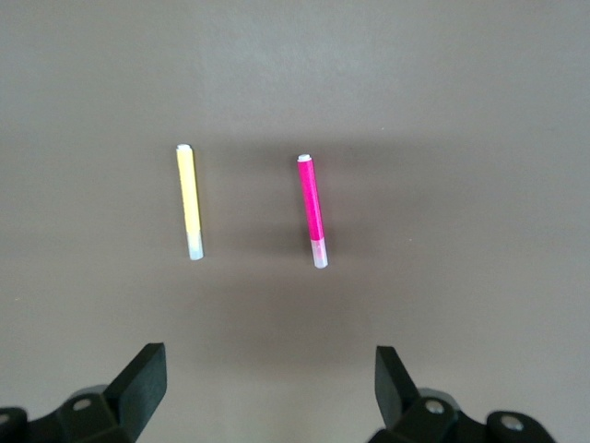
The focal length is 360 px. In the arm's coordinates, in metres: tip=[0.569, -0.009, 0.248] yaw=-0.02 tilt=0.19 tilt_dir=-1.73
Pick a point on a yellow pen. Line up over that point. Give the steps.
Yellow pen: at (188, 202)
Going straight down, the gripper lands at: (291, 207)
Error right in the picture ≈ -0.114 m
Error up in the picture ≈ 0.009 m
Picture right, in the arm's axes = (cos(yaw), sin(yaw)) = (cos(-0.02), sin(-0.02)) = (1.000, -0.020)
Picture up, in the arm's axes = (-sin(yaw), cos(yaw)) = (0.020, 1.000)
Move = error right × picture right + error up × picture up = -0.114 × (1.000, -0.020) + 0.009 × (0.020, 1.000) = (-0.114, 0.011) m
Goal = tip + move = (0.569, -0.009) + (-0.114, 0.011) = (0.455, 0.002) m
Length of the move = √((-0.114)² + 0.011²) = 0.115 m
Lined up before moving (within 0.02 m)? 0.115 ≥ 0.02, so no
